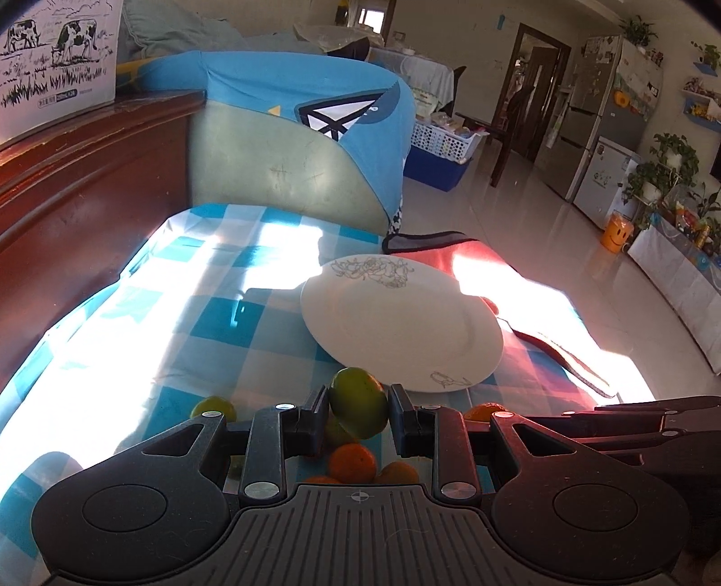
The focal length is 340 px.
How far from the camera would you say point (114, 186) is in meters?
0.26

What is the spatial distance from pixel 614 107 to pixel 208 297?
11.099ft

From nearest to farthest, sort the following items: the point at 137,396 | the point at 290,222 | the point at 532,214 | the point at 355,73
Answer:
the point at 137,396, the point at 355,73, the point at 290,222, the point at 532,214

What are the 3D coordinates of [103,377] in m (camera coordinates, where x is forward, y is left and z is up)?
(0.211, 0.210, -0.054)

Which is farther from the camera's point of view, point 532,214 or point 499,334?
point 532,214

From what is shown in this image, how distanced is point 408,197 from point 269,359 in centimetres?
147.4

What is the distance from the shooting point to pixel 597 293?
1.33m

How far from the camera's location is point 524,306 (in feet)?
1.24

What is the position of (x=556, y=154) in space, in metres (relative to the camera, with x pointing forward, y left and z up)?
(2.750, -1.992, 1.598)

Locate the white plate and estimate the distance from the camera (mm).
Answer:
[400, 315], 339 mm

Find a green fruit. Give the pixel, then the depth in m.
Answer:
[358,400], 0.140 m

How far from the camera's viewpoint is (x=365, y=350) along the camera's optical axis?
0.939ft

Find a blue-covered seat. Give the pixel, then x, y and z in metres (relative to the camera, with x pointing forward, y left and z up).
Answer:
(293,135), at (0.401, 0.091, 0.236)

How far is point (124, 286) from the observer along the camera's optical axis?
0.30 m

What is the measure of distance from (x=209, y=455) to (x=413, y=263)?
36.4cm

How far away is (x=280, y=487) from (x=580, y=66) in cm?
400.2

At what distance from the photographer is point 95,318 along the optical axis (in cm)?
25.4

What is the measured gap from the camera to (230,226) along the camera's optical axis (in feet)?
1.40

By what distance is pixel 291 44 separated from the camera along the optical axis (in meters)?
1.08

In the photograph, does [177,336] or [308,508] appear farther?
[177,336]
